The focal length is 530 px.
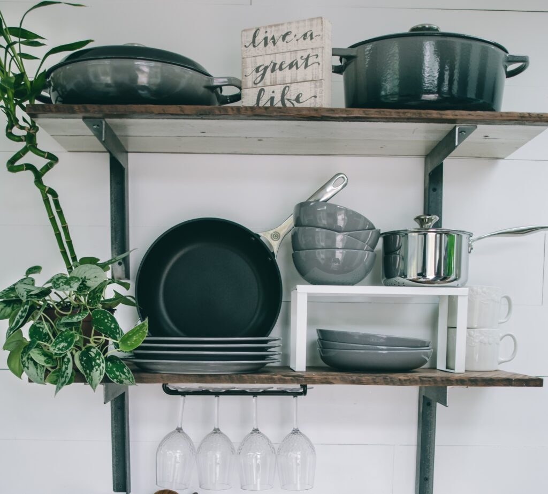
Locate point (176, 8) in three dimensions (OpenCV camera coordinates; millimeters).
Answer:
(-230, -561, 1255)

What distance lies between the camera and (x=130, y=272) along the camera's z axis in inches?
48.5

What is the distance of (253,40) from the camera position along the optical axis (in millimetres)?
1050

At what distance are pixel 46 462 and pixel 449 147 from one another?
1.14 meters

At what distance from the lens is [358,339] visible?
3.33 feet

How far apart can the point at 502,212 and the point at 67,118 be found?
38.8 inches

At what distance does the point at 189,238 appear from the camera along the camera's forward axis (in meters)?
1.21

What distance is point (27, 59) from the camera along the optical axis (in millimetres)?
1204

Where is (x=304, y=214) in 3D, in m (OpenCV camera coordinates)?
(0.06, -0.07, 1.06)

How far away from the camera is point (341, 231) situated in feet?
3.42

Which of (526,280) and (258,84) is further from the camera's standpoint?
(526,280)

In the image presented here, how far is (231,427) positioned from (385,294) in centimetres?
50

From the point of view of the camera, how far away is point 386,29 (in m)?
1.26

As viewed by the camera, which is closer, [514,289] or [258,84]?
[258,84]

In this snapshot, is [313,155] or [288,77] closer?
[288,77]

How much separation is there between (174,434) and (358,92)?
2.57ft

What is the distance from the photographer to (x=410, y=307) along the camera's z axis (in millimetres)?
1248

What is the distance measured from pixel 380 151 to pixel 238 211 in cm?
36

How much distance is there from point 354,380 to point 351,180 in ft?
1.62

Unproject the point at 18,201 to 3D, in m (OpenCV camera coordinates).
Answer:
(-0.60, -0.11, 1.25)

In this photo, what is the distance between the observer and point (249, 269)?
1196 millimetres
